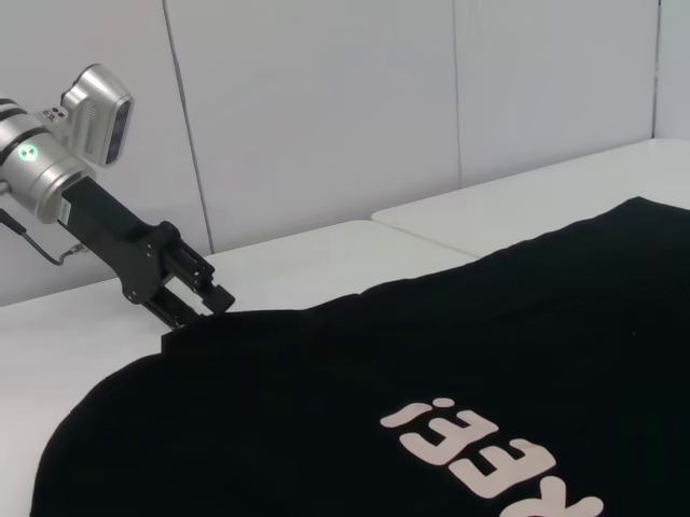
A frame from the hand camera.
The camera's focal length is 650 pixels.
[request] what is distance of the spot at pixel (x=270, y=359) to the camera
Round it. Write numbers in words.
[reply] forty-nine centimetres
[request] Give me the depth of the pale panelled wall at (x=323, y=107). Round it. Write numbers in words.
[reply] eighty-five centimetres
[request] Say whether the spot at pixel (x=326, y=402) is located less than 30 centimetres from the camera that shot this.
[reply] no
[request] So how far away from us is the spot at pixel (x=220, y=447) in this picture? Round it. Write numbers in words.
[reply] thirty-nine centimetres
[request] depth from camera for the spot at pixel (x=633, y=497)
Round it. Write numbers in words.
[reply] thirty-two centimetres
